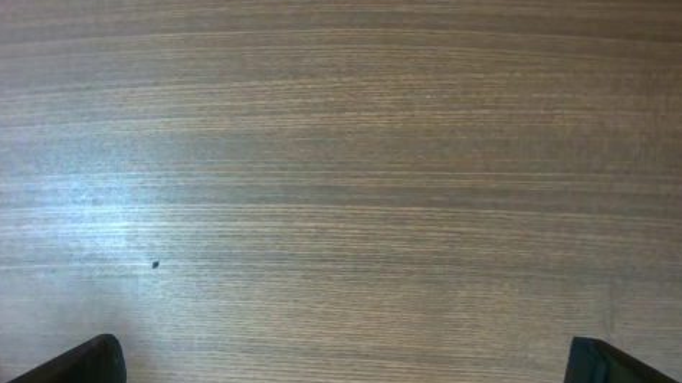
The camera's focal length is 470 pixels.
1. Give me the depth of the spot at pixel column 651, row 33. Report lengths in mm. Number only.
315
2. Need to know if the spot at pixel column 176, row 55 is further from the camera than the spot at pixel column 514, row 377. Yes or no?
Yes
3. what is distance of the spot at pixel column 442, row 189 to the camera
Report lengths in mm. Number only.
315
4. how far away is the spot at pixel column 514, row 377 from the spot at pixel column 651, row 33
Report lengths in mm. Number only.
251
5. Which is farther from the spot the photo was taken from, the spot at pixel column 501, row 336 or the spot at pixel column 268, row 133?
spot at pixel column 268, row 133
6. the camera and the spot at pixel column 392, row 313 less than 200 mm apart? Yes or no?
No
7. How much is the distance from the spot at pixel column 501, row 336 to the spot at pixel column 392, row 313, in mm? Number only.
70
